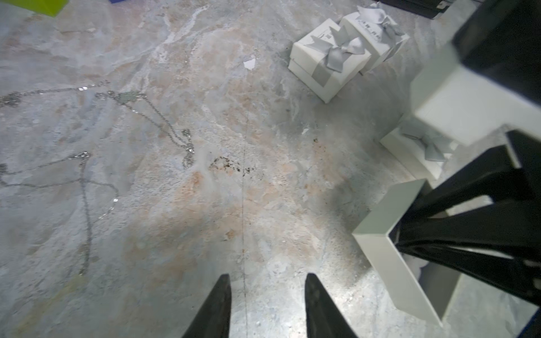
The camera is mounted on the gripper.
What tool-frame translation puts the tip on the box @ (325, 81)?
[1] right by 7 centimeters, then down by 8 centimeters, then forward by 19 centimeters
[2] right by 7 centimeters, then up by 8 centimeters, then forward by 19 centimeters
[3] left by 7 centimeters, then up by 8 centimeters, then forward by 19 centimeters
[4] left by 7 centimeters, then down by 8 centimeters, then forward by 19 centimeters
2

